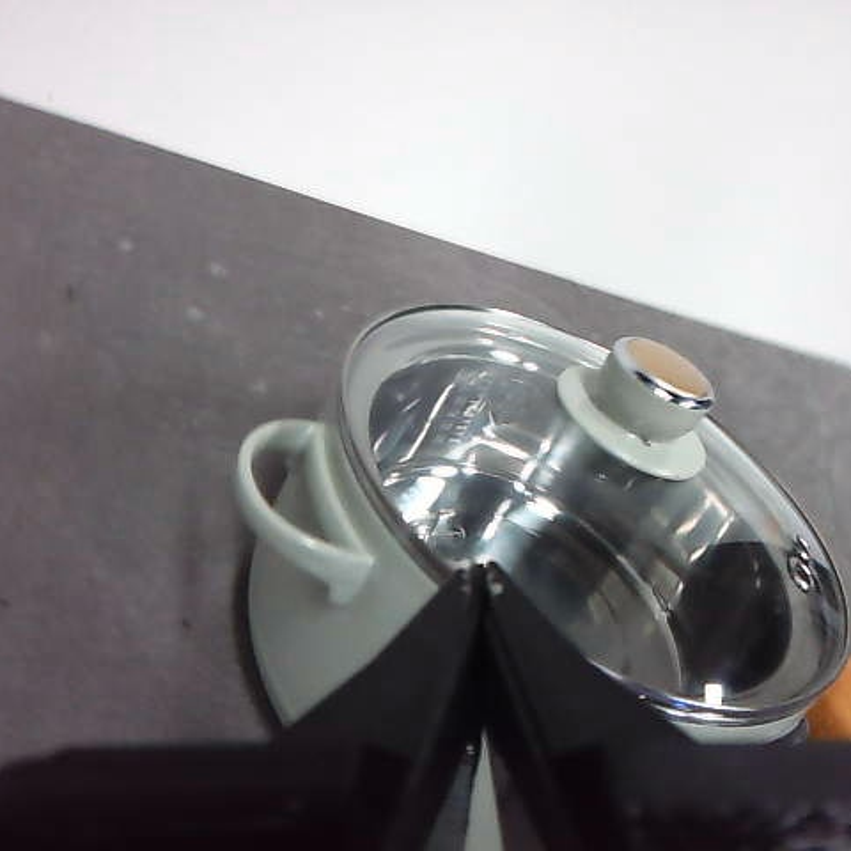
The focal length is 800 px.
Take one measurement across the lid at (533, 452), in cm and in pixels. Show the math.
Actual span ≈ 23.4 cm
Edge pixels: (352, 347), (844, 633)
Span in the image = √((844 - 352)² + (633 - 347)²) = 569 px
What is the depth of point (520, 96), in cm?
80.4
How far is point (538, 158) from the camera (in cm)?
85.3
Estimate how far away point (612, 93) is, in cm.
82.7
